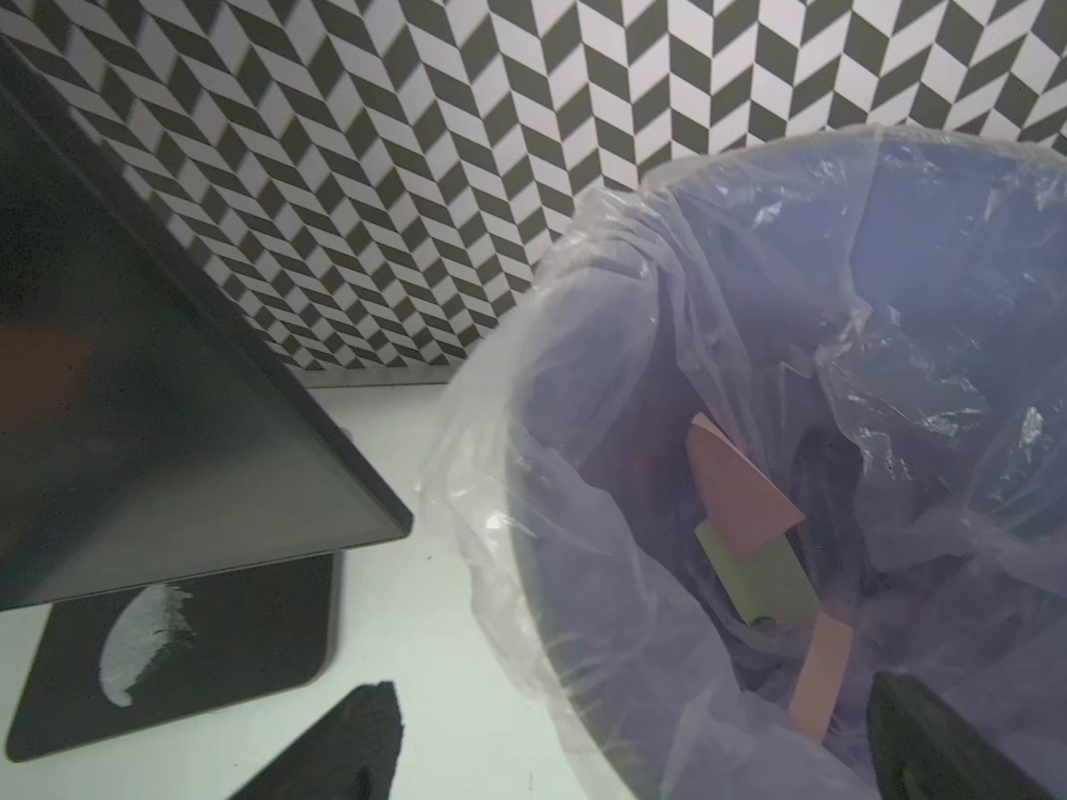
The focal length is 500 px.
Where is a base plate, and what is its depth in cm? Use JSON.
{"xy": [179, 651], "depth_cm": 41.4}
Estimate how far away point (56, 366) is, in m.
0.141
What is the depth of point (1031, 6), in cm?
26.6
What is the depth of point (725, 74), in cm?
30.2
